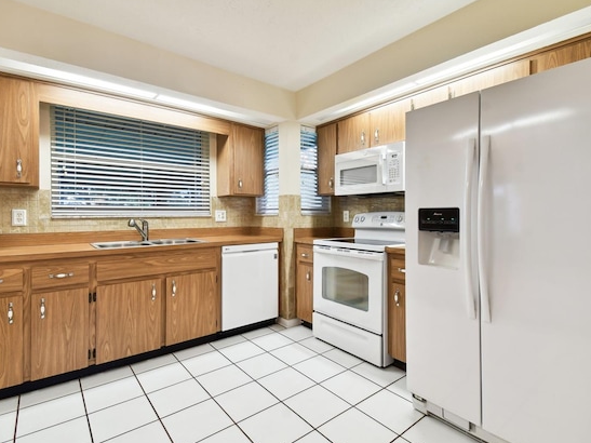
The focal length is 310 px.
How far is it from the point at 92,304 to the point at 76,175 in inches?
46.5

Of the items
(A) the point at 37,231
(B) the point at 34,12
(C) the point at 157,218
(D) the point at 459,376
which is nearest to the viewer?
(D) the point at 459,376

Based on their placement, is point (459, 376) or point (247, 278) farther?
point (247, 278)

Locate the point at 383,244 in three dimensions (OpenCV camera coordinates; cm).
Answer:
(75, 20, 268)

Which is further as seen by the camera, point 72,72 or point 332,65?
point 332,65

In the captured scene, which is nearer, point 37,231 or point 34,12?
point 34,12

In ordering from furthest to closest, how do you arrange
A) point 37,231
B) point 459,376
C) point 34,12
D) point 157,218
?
point 157,218
point 37,231
point 34,12
point 459,376

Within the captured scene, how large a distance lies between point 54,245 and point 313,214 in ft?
7.90

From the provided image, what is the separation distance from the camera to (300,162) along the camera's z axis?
3.42 m

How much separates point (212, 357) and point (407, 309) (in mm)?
1660

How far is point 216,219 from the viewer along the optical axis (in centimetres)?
359

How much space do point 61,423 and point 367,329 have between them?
2.04 m

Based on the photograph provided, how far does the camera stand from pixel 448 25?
2077mm

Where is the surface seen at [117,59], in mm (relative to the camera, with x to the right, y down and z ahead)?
(-1299, -1178, 2279)

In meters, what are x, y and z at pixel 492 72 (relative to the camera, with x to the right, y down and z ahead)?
(1.35, -1.02, 2.13)

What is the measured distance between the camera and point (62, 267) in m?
2.15

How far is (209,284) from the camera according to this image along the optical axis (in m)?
2.85

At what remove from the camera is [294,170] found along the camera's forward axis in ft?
11.0

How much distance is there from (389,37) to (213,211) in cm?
242

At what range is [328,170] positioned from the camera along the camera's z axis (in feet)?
11.1

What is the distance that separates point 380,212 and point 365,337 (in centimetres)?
121

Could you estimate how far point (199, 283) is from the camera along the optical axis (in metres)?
2.79

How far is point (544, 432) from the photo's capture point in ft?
4.43
